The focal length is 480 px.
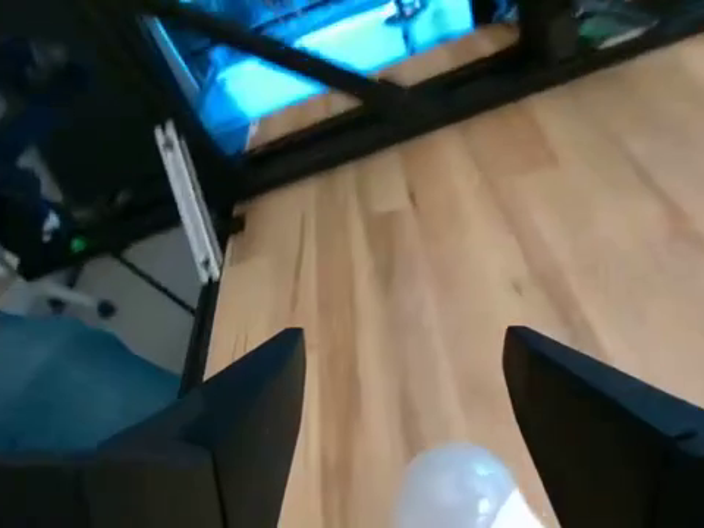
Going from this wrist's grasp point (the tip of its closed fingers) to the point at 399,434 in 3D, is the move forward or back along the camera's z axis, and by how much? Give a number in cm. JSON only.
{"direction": "forward", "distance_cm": 16.9}

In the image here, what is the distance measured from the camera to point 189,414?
6.6 cm

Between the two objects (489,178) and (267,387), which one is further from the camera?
(489,178)

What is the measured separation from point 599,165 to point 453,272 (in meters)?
0.14

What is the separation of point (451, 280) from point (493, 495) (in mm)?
148

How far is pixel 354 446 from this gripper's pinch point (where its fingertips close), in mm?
197

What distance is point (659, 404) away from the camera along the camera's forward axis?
0.218 feet

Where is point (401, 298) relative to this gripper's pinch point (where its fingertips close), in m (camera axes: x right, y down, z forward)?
(0.023, 0.006, 0.239)

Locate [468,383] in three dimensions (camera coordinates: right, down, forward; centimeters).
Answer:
(7.0, 7.2, 28.3)

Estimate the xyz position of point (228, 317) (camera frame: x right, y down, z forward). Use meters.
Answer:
(-0.105, 0.045, 0.405)

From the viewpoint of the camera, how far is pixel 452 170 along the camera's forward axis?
0.42 m

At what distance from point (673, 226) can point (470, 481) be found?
0.21 m

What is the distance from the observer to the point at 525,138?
16.46 inches

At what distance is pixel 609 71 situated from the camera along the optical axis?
44.0 centimetres

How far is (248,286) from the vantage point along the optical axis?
1.385 ft

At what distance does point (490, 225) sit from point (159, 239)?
0.37m

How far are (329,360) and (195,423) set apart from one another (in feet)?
0.90

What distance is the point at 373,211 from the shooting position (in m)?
0.43

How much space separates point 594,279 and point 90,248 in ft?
1.73

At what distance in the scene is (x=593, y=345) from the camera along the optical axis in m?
0.27

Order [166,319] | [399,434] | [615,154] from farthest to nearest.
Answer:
[166,319]
[615,154]
[399,434]

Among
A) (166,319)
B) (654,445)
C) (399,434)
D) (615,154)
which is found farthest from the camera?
(166,319)

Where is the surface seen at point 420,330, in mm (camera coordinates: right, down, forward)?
(47, 45, 322)

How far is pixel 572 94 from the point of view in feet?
1.43

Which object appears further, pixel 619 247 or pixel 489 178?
pixel 489 178

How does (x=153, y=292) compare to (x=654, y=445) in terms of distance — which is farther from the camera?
(x=153, y=292)

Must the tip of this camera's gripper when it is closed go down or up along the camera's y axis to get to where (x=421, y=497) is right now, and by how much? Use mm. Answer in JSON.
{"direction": "down", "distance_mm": 105}
